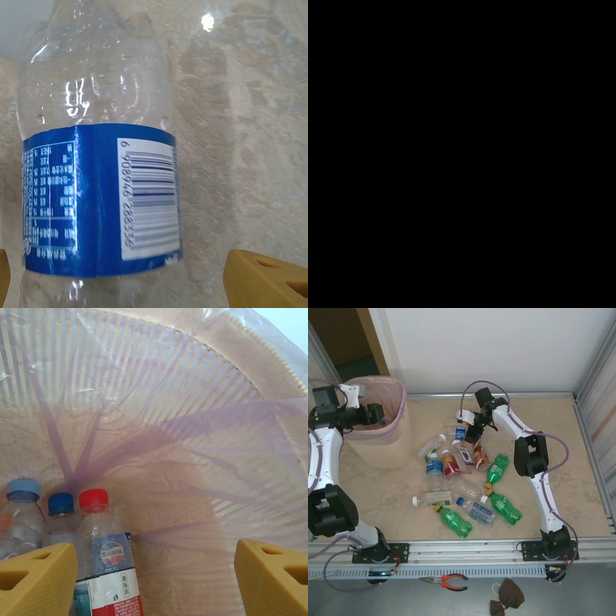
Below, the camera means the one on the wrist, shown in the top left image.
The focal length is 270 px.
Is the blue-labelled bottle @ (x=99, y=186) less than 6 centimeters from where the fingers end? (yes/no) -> yes
